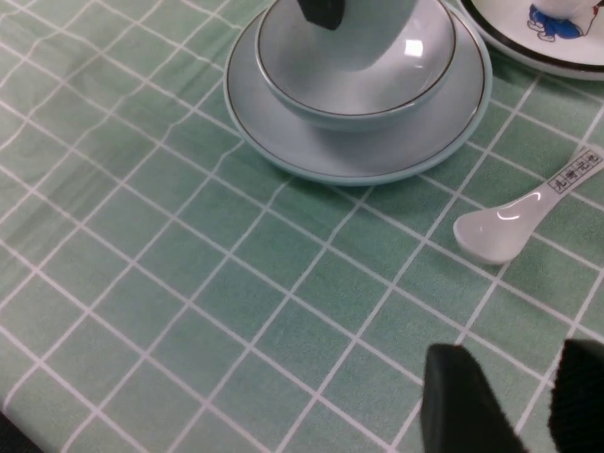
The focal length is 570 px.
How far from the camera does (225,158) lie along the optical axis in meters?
0.398

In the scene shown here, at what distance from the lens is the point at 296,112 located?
36.0cm

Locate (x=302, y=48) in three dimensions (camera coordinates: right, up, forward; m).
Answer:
(0.000, 0.123, 0.399)

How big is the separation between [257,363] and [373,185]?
0.131m

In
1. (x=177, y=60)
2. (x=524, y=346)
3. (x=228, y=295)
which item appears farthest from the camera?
(x=177, y=60)

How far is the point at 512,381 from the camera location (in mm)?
315

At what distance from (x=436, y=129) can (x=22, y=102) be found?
1.006ft

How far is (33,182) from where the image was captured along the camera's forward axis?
0.400 meters

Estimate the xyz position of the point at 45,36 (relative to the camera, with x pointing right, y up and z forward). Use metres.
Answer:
(-0.207, 0.153, 0.466)

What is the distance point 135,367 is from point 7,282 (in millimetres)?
107

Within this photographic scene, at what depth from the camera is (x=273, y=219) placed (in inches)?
14.66

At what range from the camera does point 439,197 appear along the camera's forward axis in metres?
0.371

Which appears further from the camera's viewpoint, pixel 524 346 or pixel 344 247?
pixel 344 247

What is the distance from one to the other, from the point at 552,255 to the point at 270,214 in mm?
177

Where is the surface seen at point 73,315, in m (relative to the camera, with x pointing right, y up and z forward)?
(-0.140, -0.055, 0.351)

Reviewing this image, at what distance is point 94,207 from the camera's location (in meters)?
0.388

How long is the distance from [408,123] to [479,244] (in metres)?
0.103

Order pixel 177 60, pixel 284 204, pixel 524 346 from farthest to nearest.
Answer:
pixel 177 60
pixel 284 204
pixel 524 346

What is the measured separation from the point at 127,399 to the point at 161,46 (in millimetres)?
271

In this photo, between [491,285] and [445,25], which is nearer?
[491,285]

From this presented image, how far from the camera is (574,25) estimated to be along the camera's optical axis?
0.422 metres

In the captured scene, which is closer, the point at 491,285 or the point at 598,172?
the point at 491,285

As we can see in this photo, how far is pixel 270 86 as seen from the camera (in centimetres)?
35.9
